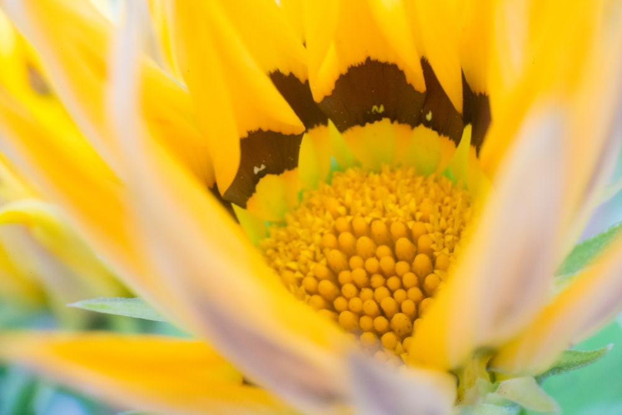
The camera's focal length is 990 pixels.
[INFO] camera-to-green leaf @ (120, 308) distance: 0.09 meters
